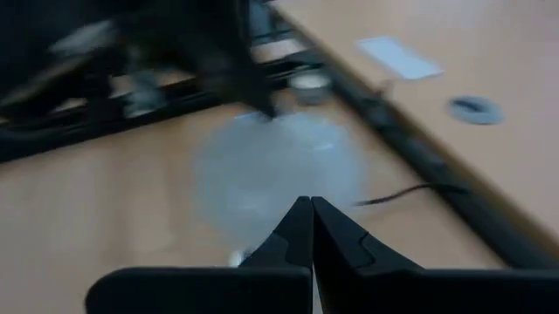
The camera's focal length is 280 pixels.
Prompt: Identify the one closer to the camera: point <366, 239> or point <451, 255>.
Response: point <366, 239>

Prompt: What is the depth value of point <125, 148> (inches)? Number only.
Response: 16.8

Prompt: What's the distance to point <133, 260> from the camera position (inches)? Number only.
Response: 11.8

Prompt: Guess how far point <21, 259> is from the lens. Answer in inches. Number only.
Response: 12.0

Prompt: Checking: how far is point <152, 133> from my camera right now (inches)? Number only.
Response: 17.6

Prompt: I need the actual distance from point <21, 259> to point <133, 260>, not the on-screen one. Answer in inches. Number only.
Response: 4.9

